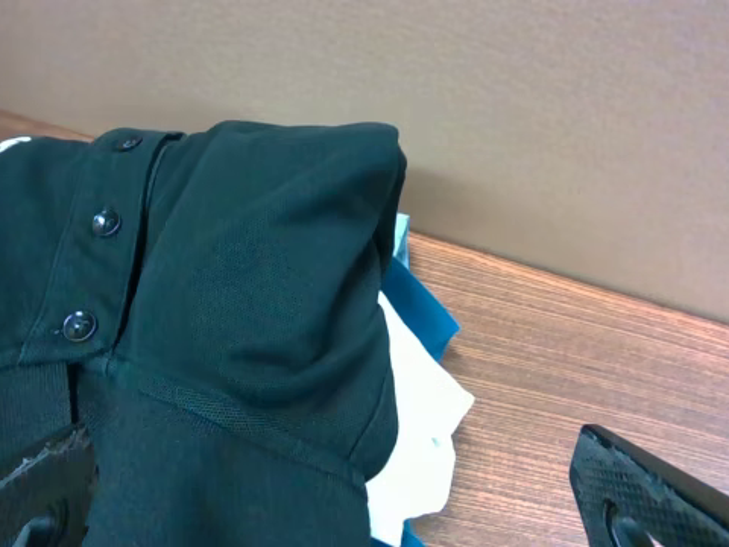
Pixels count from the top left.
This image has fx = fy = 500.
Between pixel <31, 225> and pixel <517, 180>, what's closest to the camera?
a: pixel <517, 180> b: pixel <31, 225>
b
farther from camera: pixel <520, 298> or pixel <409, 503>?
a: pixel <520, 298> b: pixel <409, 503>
a
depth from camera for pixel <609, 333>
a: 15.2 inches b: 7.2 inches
a
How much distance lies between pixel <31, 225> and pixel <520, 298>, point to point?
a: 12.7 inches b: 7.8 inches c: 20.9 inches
a
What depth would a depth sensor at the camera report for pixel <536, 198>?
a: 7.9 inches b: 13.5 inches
b
